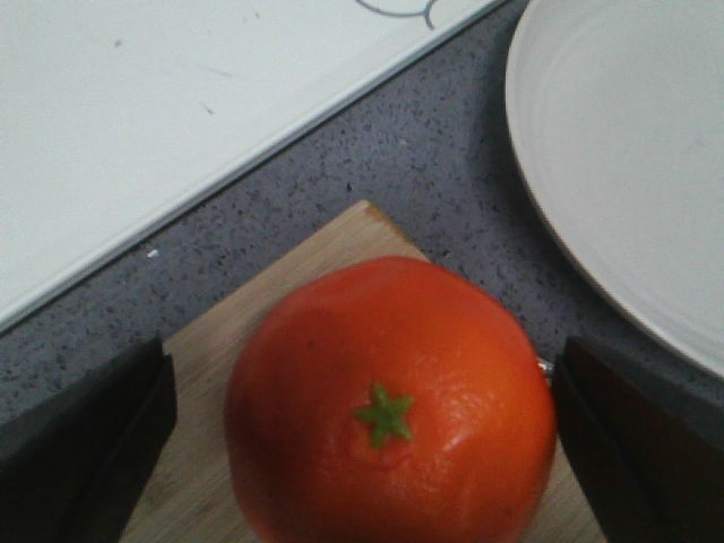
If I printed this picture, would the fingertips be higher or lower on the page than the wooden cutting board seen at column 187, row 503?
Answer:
higher
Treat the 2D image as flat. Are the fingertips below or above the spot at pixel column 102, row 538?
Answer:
above
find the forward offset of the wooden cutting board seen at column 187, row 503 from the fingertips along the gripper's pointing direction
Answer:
0.011 m
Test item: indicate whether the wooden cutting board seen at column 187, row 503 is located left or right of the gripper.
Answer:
left
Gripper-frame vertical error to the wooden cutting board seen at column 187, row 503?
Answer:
0.036 m down
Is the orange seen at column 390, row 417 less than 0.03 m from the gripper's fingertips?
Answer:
yes
